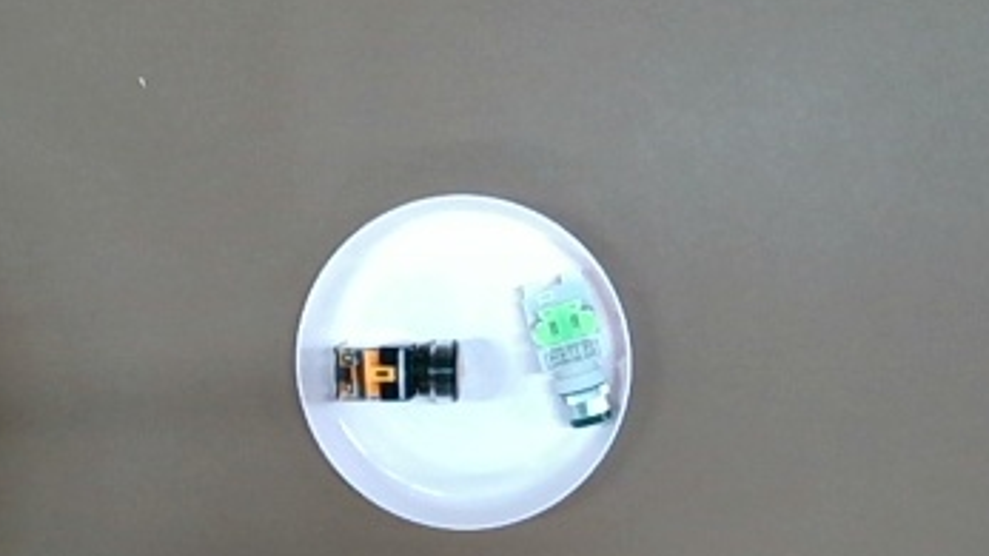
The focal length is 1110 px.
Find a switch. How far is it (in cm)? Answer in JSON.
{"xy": [397, 374], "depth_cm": 59.2}
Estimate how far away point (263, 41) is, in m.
0.597
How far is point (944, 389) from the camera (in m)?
0.614
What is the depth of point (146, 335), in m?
0.630
